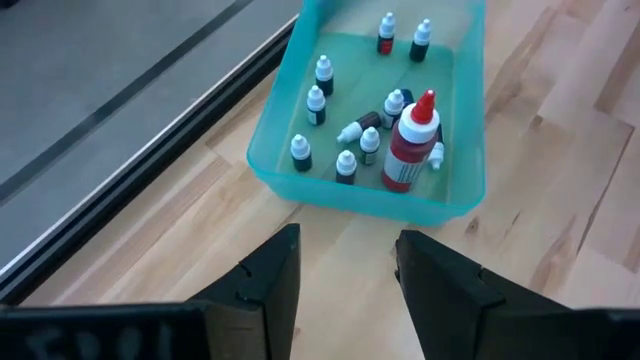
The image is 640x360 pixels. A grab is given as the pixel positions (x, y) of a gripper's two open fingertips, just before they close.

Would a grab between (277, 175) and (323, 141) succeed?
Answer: No

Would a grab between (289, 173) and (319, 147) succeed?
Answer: Yes

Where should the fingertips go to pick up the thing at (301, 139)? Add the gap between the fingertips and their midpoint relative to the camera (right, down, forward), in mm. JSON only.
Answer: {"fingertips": [[298, 184], [304, 133]], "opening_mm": 57, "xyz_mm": [-21, -24, 313]}

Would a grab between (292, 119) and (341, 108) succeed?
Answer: No

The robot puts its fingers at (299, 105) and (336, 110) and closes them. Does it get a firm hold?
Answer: Yes

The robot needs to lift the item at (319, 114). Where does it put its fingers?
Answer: [[302, 108], [332, 113]]

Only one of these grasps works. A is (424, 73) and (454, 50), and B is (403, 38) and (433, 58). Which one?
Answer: B

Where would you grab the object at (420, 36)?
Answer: [[409, 38], [431, 55]]

